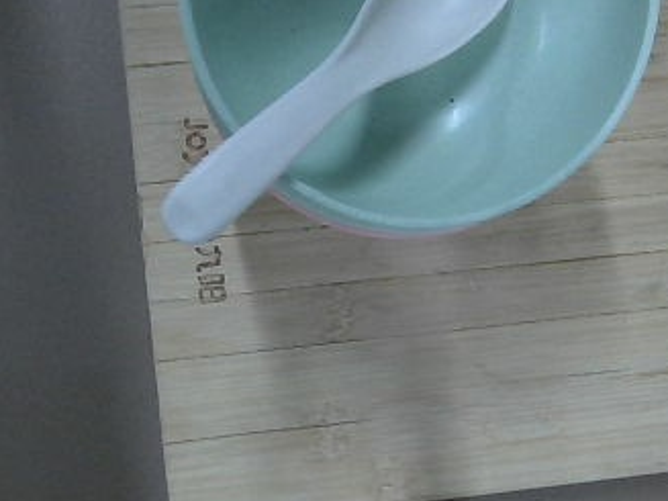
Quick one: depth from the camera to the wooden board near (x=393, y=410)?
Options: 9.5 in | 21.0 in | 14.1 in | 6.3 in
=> 14.1 in
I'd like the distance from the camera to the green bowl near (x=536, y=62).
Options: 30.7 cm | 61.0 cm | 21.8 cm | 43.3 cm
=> 30.7 cm
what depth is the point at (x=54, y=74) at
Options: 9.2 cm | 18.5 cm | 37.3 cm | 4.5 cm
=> 37.3 cm
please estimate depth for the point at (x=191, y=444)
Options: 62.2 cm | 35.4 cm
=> 35.4 cm
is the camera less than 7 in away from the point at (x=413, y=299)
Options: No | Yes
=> No
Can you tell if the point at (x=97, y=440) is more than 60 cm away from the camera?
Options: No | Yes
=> No
